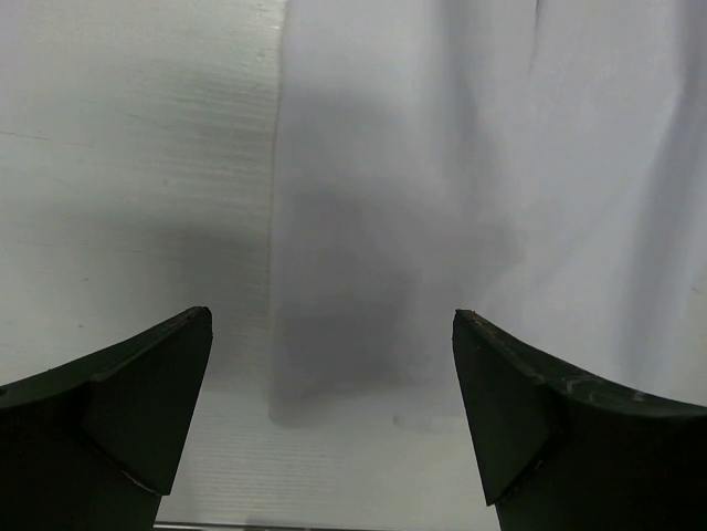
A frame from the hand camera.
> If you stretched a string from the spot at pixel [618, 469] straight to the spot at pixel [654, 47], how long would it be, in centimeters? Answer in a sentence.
The spot at pixel [618, 469] and the spot at pixel [654, 47] sit about 16.2cm from each other.
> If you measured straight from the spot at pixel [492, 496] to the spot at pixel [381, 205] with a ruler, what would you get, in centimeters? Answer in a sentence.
distance from the spot at pixel [492, 496] to the spot at pixel [381, 205] is roughly 10.8cm
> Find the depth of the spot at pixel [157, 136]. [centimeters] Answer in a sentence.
From the look of it, the spot at pixel [157, 136] is 15.7cm from the camera.
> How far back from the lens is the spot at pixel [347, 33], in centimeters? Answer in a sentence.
The distance between the lens and the spot at pixel [347, 33] is 14.6cm.
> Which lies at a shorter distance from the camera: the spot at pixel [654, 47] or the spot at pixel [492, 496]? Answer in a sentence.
Of the spot at pixel [654, 47] and the spot at pixel [492, 496], the camera is closer to the spot at pixel [492, 496].
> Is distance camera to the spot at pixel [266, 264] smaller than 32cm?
yes
